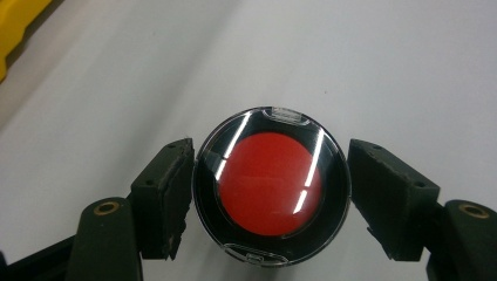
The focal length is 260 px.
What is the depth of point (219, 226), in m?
0.08
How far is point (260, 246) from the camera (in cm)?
7.9
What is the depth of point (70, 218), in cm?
13.8
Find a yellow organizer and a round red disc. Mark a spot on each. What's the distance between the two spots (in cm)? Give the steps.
Yellow organizer: pixel (14, 18), depth ~ 16.2 cm
Round red disc: pixel (270, 178), depth ~ 8.4 cm
Gap across the image ~ 18.1 cm
Depth gap = 16.2 - 8.4 = 7.8 cm
Total distance = sqrt(gap across the image**2 + depth gap**2) = sqrt(18.1**2 + 7.8**2) = 19.7 cm
